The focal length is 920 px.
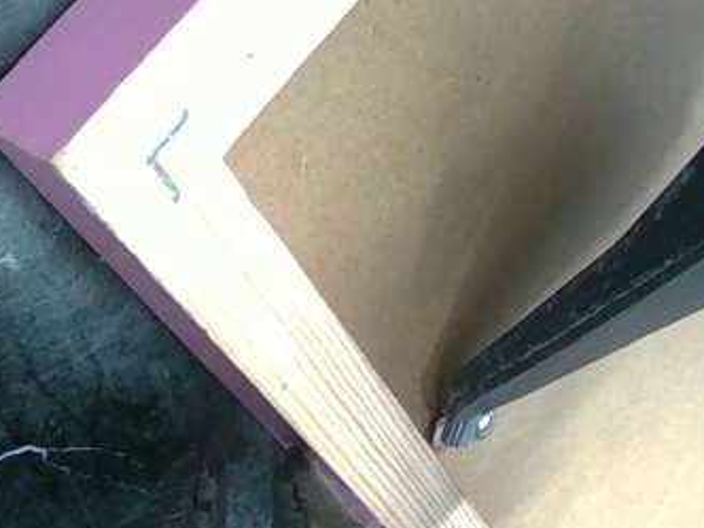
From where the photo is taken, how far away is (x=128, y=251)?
0.098 m

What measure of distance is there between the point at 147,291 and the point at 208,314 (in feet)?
0.036

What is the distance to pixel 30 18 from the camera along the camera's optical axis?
10.2 centimetres

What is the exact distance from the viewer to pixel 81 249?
11.6 centimetres

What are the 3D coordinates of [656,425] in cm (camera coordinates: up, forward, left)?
(-4.3, 24.7, -7.9)

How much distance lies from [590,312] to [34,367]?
85mm

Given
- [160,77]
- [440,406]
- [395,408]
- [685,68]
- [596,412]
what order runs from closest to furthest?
[160,77] < [395,408] < [440,406] < [685,68] < [596,412]

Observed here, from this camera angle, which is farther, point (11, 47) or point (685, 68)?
point (685, 68)

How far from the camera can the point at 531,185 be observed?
165mm

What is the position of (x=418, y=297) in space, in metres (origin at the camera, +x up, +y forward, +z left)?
(-0.006, 0.152, -0.011)

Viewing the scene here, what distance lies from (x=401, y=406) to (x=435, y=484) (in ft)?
0.050

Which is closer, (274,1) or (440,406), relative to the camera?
(274,1)

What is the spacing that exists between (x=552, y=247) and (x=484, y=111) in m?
0.040

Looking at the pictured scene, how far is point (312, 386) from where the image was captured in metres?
0.126

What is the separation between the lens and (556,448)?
213 mm

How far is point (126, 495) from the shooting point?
136 millimetres

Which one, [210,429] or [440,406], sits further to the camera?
[440,406]

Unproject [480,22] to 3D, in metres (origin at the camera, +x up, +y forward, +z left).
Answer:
(0.035, 0.141, -0.018)

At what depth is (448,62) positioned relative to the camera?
0.138m

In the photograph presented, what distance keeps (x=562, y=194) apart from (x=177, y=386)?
0.081m

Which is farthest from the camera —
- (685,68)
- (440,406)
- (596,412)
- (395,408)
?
(596,412)

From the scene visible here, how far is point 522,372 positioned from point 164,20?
0.088 metres

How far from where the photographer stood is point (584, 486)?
23.0 cm
